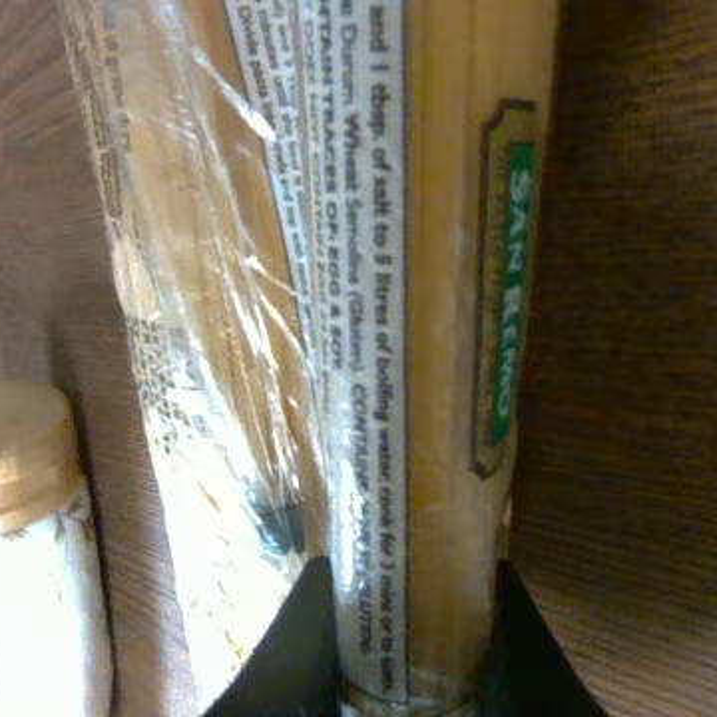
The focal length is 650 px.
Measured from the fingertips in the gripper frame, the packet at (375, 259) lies 0.3 centimetres to the left, 5.5 centimetres up and 1.7 centimetres back.
